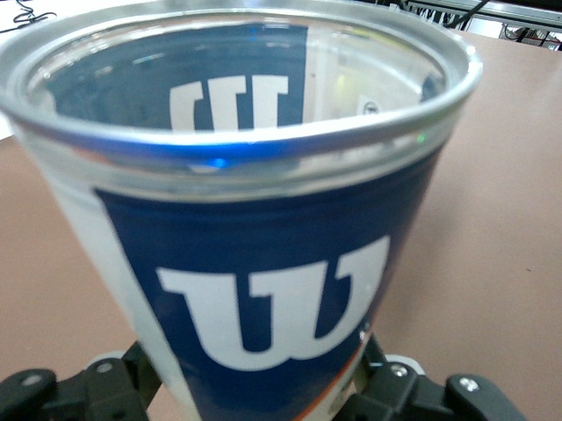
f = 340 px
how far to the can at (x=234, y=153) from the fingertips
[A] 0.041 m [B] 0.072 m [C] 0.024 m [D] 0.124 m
[D]

